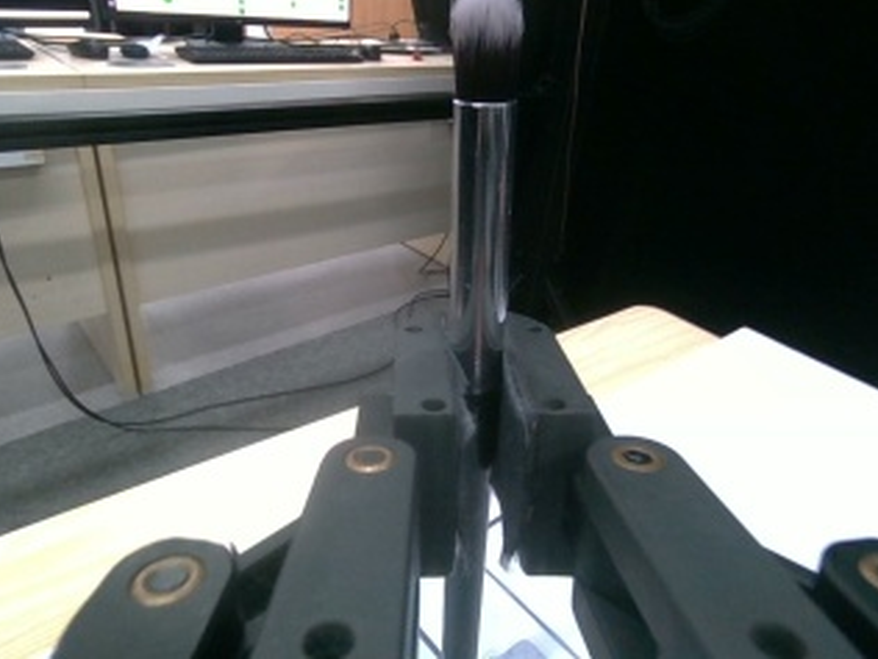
Q1. Along whichever side is longest, how long is the silver ferrule seen at 482,140? Tell me briefly.
A1. Roughly 4.2 cm at its longest.

Q2. Calculate the distance from the brush seen at 479,240 to the silver ferrule seen at 482,140. Tell me briefly.
A2. They're about 1.4 cm apart.

Q3. At what distance from the camera does the silver ferrule seen at 482,140 appear? Tell me briefly.
A3. Approximately 8.1 cm.

